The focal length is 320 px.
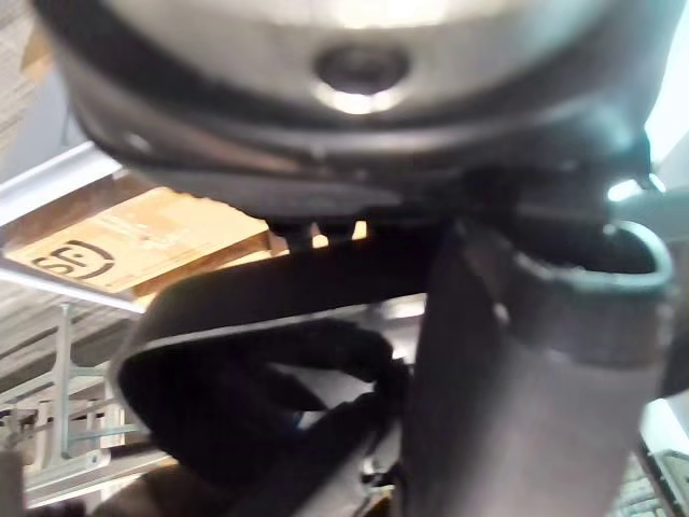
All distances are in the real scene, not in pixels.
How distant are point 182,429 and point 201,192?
9.6 cm

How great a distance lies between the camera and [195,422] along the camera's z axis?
0.121m

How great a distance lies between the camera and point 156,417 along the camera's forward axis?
11.0cm

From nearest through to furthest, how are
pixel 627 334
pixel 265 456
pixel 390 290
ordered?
pixel 627 334 → pixel 390 290 → pixel 265 456

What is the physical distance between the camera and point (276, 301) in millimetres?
87

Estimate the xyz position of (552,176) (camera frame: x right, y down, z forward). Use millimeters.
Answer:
(30, -16, 51)

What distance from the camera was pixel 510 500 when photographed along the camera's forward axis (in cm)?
4.9

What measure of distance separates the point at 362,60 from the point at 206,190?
3.7 centimetres

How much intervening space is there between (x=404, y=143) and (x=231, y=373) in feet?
0.376

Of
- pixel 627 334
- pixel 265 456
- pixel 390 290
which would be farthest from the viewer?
pixel 265 456

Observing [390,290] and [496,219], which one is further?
[390,290]

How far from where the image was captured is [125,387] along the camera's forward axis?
0.096 meters

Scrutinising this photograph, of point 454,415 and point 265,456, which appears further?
point 265,456

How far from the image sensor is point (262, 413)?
5.29 inches

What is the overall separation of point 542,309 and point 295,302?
0.196 feet

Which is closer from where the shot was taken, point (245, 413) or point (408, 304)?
point (408, 304)

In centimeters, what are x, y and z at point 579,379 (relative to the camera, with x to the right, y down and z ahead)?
(2.7, 1.3, 3.9)

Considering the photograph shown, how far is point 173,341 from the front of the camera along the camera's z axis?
88 millimetres

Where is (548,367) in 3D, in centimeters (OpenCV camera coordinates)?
(2.3, 1.1, 3.9)

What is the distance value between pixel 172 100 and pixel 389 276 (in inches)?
2.20

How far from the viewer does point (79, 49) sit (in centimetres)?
3.9

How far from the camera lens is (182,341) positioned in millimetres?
87
